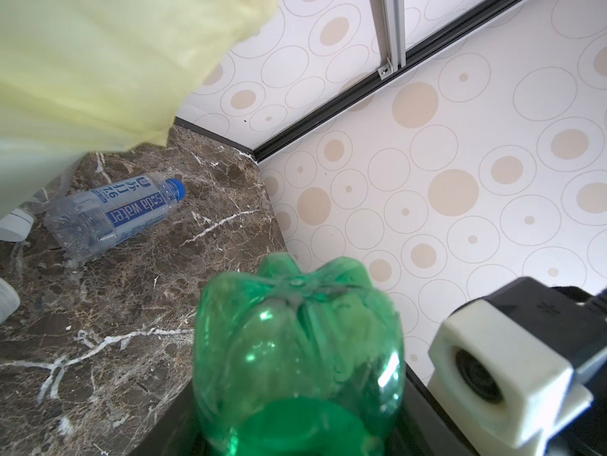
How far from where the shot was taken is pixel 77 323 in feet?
0.807

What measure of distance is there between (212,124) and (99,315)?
454 millimetres

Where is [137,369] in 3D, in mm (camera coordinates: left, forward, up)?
(185, 278, -147)

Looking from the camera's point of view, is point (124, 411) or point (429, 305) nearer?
point (124, 411)

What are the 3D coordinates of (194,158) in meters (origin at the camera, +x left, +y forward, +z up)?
(0.214, 0.490, 0.126)

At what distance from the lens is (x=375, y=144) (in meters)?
0.681

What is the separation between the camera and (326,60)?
21.49 inches

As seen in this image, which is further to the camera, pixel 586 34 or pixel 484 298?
pixel 586 34

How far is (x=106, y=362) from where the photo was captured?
25.5 centimetres

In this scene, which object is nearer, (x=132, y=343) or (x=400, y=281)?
(x=132, y=343)

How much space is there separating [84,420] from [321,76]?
655mm

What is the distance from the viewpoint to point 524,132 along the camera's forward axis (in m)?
0.566

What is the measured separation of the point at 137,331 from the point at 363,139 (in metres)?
0.631

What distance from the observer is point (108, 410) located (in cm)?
24.3

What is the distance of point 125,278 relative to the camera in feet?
0.987

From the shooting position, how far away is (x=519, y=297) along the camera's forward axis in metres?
0.095

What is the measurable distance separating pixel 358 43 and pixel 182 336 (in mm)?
602
